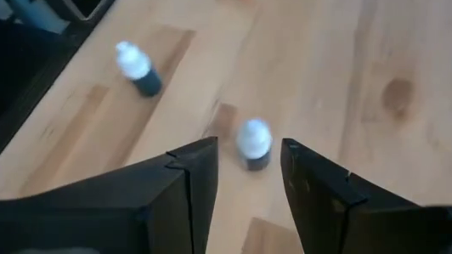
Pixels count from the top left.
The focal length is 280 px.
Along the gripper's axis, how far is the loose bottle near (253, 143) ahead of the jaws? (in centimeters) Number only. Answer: 2.7
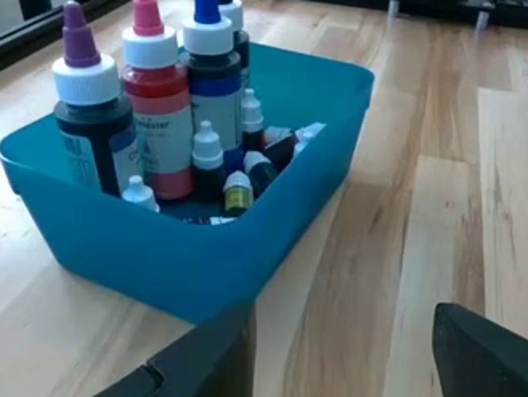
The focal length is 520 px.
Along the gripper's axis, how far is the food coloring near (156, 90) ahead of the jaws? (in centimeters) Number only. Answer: 17.8
